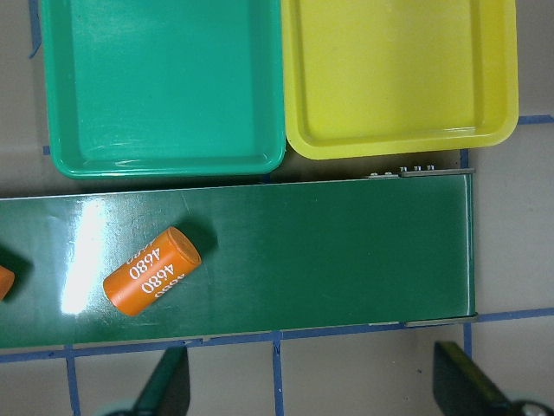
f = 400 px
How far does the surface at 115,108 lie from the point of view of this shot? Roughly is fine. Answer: Roughly 18 inches.
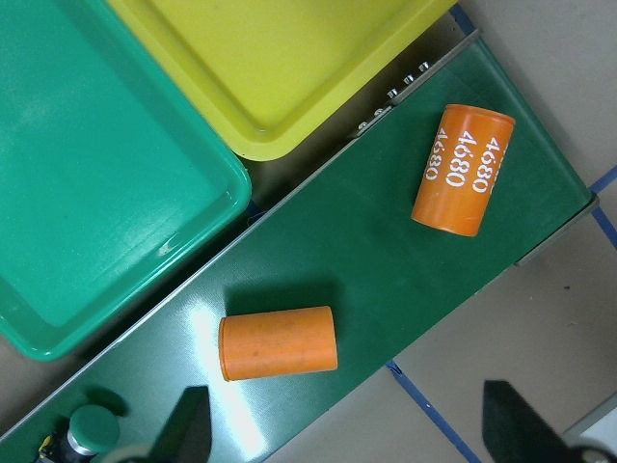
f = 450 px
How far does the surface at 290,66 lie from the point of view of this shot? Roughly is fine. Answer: Roughly 14 inches.
